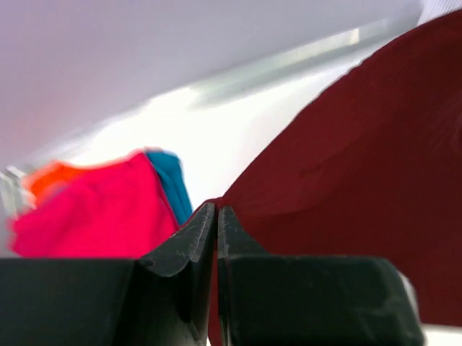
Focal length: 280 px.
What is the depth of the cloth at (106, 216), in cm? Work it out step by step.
True size ≈ 23.6 cm
Endpoints: (19, 253), (164, 193)
Size in pixels = √((164 − 19)² + (253 − 193)²) = 157 px
Depth = focal length × true size / size in pixels = 280 × 23.6 / 157 = 42.1 cm
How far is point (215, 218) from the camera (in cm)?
12.1
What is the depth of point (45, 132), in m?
0.516
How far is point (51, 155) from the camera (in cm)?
57.6
